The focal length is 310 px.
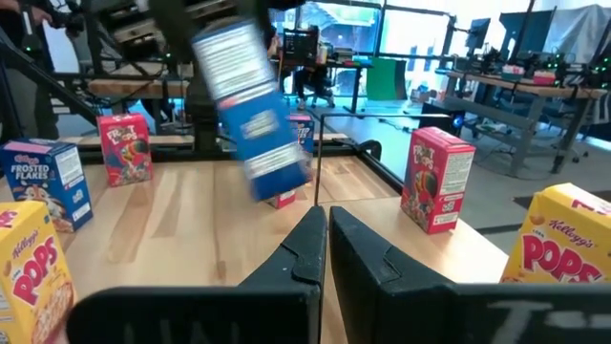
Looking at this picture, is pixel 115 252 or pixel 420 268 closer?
pixel 420 268

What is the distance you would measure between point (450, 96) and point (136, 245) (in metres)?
3.963

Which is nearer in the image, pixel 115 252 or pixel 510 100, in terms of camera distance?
pixel 115 252

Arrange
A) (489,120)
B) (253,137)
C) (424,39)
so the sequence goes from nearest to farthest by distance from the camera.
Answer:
(253,137) → (489,120) → (424,39)

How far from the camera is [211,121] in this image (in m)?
0.682

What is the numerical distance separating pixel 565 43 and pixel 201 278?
4201mm

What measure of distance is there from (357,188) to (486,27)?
379.4 cm

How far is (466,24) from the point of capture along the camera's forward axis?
4.233 meters

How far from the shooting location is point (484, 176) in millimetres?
2964

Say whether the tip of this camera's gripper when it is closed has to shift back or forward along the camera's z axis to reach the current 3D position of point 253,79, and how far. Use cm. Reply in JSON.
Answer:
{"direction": "forward", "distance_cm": 9.5}

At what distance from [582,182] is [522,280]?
141.88 inches

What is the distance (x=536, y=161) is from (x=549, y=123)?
0.461 meters

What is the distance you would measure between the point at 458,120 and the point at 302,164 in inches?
149.79

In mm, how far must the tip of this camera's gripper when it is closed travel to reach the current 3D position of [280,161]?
100

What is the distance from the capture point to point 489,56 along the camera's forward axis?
11.033ft

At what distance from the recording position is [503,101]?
3.466 m

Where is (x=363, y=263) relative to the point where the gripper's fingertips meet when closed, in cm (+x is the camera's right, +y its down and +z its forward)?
(0.2, 0.2, -4.2)

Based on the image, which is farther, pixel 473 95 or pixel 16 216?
pixel 473 95

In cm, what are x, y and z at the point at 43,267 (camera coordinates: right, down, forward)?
(-23.2, 8.6, 27.2)

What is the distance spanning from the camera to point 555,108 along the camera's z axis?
10.310 feet

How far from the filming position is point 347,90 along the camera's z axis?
474.7cm

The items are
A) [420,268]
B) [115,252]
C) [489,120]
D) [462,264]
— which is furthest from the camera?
[489,120]

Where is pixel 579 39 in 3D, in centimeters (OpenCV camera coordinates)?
(273.2, -129.5, 306.0)

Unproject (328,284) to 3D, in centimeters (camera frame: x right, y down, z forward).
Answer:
(2.9, 13.8, 37.4)

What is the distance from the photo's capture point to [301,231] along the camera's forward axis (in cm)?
8.4

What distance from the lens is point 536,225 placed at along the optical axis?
26.4cm

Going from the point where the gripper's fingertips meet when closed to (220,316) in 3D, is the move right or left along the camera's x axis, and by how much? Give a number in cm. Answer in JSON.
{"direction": "left", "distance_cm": 2.0}
